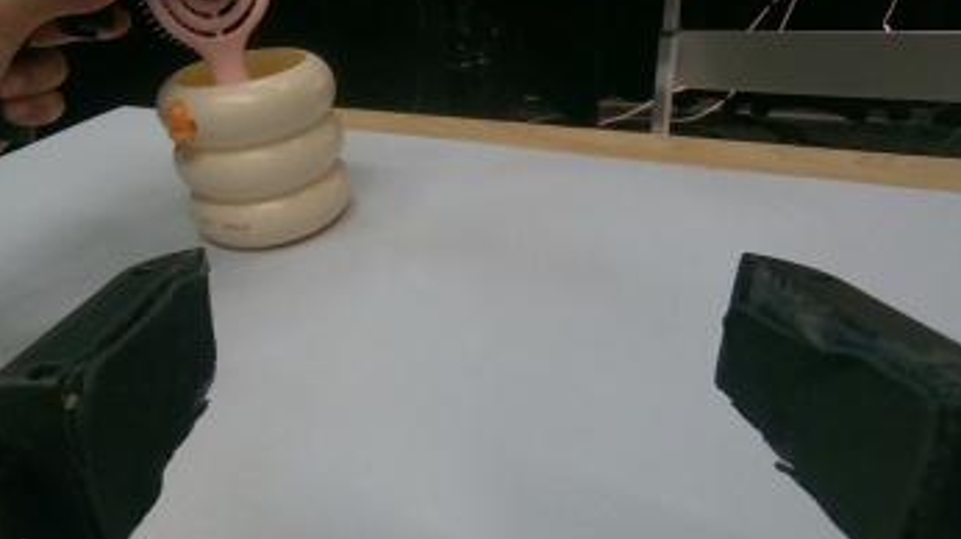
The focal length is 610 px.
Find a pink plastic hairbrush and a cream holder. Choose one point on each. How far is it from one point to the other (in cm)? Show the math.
Pink plastic hairbrush: at (212, 20), depth ≈ 31.9 cm
Cream holder: at (256, 131), depth ≈ 32.2 cm
Difference across the image ≈ 6.3 cm
Depth difference = 32.2 - 31.9 = 0.3 cm
Total distance = √(difference across the image² + depth difference²) = √(6.3² + 0.3²) = 6.3 cm
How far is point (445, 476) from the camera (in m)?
0.21
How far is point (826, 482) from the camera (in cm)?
7.2
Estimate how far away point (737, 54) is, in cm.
148.3
